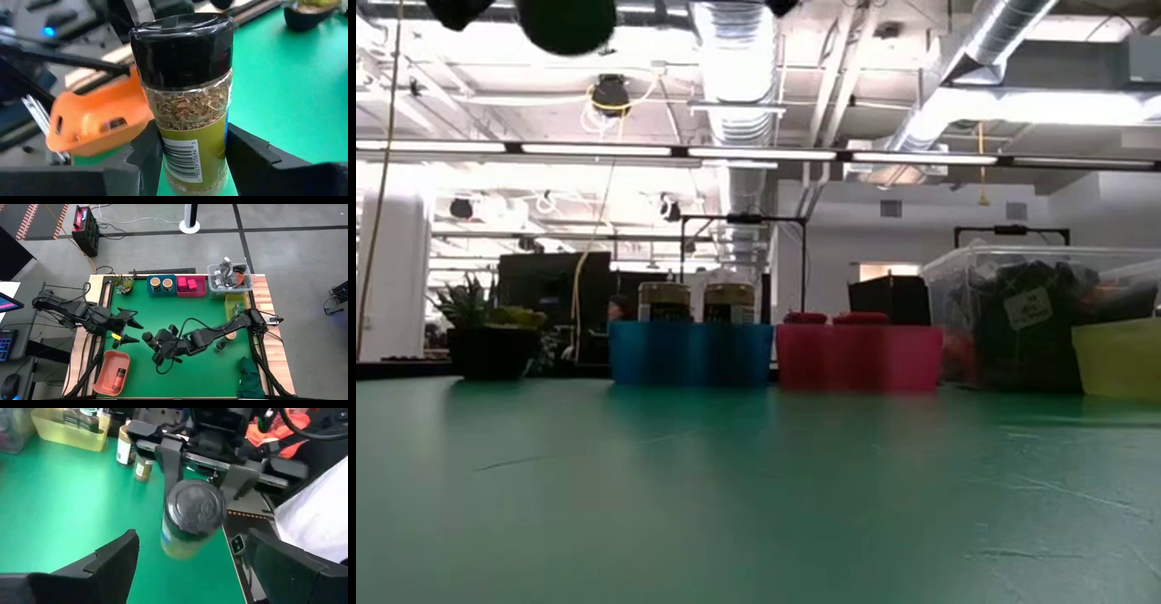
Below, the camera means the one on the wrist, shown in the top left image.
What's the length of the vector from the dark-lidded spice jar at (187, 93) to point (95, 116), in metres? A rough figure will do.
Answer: About 0.43 metres.
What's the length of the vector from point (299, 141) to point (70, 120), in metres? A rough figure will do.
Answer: About 0.46 metres.
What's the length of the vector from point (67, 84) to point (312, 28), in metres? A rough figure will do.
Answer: About 0.67 metres.
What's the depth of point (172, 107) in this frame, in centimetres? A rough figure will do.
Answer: About 8 centimetres.
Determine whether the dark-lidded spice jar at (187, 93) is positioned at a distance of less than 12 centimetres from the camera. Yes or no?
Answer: Yes.
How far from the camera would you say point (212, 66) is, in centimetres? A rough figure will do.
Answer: About 7 centimetres.
